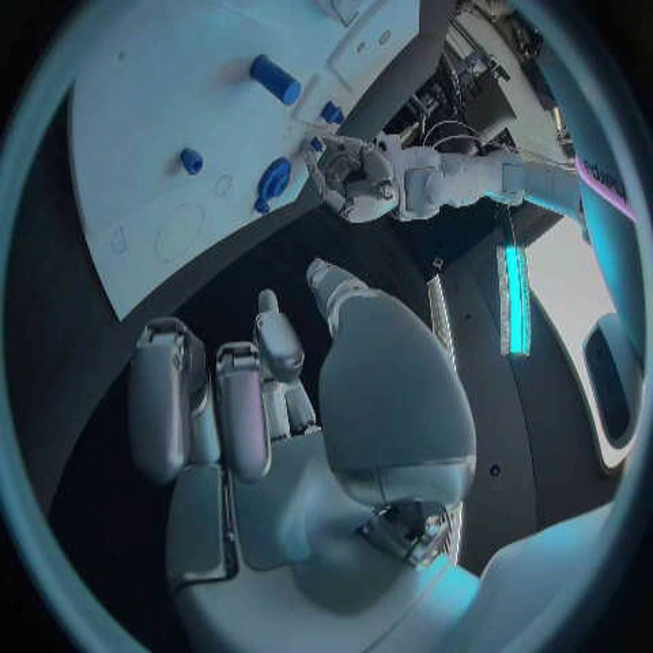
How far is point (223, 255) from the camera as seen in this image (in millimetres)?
290

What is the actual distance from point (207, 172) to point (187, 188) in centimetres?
2.3

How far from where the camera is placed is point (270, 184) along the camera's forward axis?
23.3 centimetres

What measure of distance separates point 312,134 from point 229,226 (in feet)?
0.569

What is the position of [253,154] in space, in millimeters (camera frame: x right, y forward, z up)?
(-80, 168, 158)

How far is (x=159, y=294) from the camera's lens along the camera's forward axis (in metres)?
0.186

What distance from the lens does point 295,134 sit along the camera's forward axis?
19.9cm

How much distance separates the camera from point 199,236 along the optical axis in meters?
0.187

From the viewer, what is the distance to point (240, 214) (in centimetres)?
23.9

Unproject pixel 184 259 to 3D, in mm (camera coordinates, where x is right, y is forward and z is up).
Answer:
(-175, 187, 67)

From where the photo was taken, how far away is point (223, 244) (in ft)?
0.871

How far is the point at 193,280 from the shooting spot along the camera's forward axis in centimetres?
25.1

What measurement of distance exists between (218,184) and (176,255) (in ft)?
0.269

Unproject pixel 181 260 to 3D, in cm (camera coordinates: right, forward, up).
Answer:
(-17.6, 18.3, 6.4)

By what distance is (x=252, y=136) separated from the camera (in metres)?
0.145
